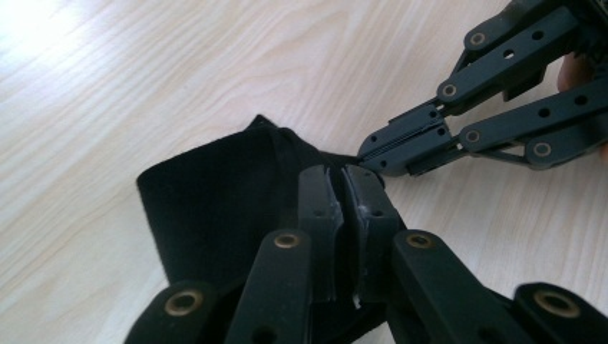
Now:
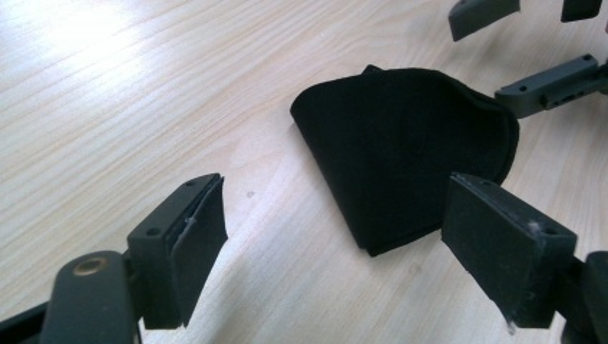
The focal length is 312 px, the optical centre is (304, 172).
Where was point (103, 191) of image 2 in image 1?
out of view
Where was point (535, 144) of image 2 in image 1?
[456, 209]
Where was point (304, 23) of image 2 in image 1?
[164, 70]
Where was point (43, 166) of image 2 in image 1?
out of view
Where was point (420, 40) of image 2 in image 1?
[320, 74]
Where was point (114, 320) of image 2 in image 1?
on the gripper
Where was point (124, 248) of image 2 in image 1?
out of view
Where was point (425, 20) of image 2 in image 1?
[327, 42]
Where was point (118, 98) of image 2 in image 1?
out of view
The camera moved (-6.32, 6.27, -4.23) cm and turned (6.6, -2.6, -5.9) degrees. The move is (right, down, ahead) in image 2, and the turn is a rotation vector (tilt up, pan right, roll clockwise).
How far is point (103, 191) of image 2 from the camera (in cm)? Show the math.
In image 1: out of view, so can't triangulate
Depth ≈ 14.5 cm
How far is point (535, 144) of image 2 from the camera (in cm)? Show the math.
In image 1: (456, 209)
Lens distortion: small
Corrected for the turn = (456, 209) rotated by (-6.6, 2.6, 5.9) degrees = (471, 265)
Parallax in y = 265 - 144 = 121 px
Pixels from centre = 265 - 172 = 93 px
Depth = (focal length · move down - pixels from centre · move ahead) / parallax = (312 · 6.27 - 93 · (-4.23)) / 121 = (1956.24 - (-393.39)) / 121 = 2349.63 / 121 = 19.4 cm
